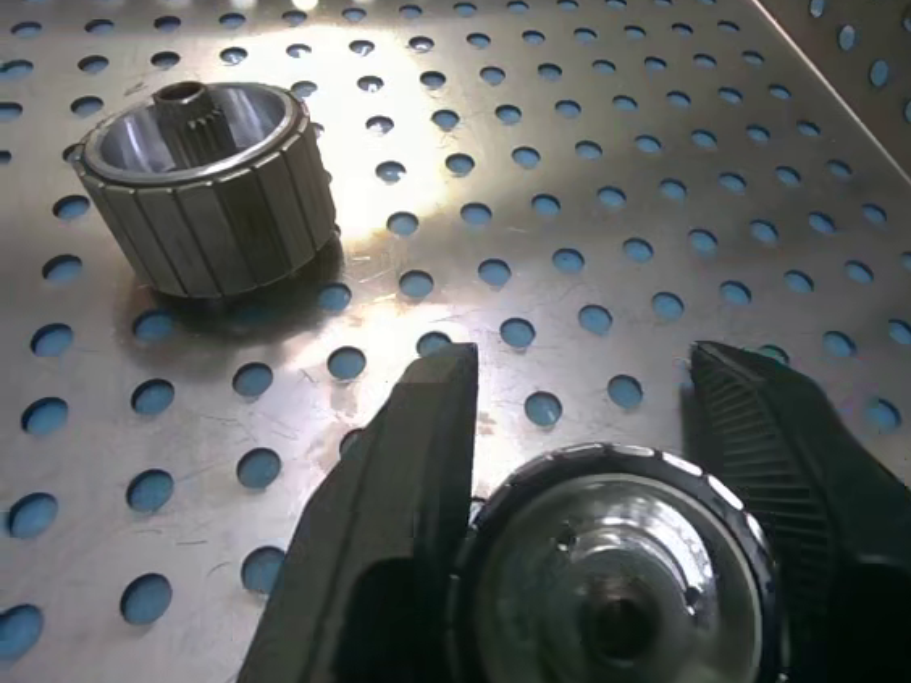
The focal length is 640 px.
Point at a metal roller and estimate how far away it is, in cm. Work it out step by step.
Position in the image: (205, 180)
Edges: (120, 243), (313, 129)
Size in the image = √((313 - 120)² + (243 - 129)²) = 224 px
Real size ≈ 3.7 cm
Distance = focal length × real size / size in the image = 640 × 3.7 / 224 = 10.6 cm
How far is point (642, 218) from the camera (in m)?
0.139
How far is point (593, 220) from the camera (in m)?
0.137
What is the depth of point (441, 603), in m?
0.070
